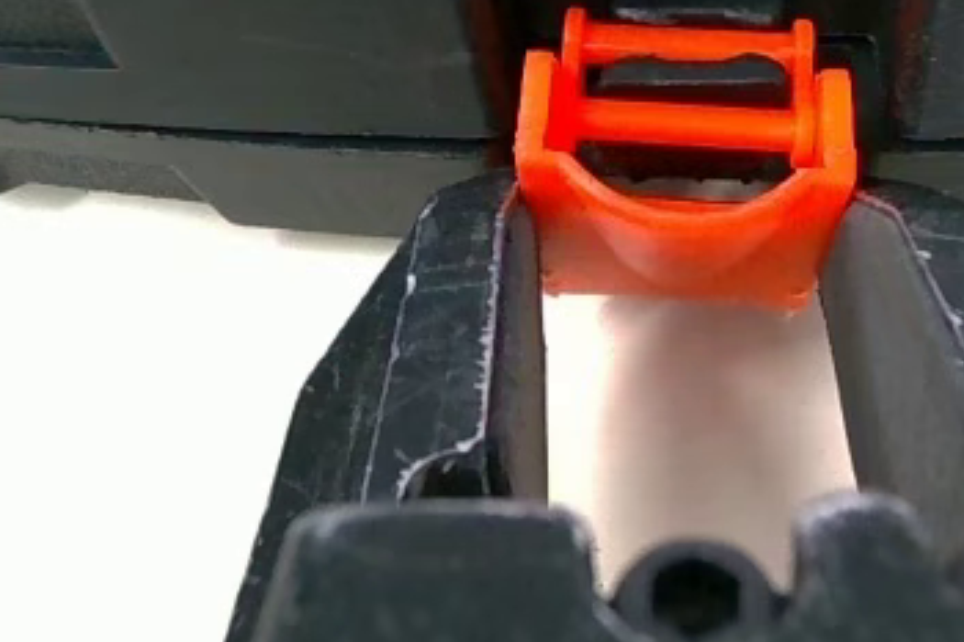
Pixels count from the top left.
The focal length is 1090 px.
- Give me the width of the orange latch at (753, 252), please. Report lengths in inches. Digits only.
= 1.1
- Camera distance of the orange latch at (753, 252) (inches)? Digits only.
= 3.9
